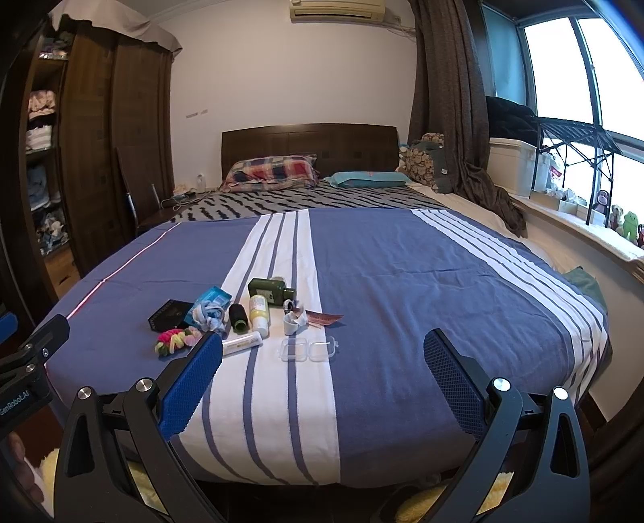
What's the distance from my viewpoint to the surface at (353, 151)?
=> Approximately 185 cm
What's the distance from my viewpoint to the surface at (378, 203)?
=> Approximately 121 cm
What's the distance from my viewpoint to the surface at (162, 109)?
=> Approximately 154 cm
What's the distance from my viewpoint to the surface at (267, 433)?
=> Approximately 23 cm
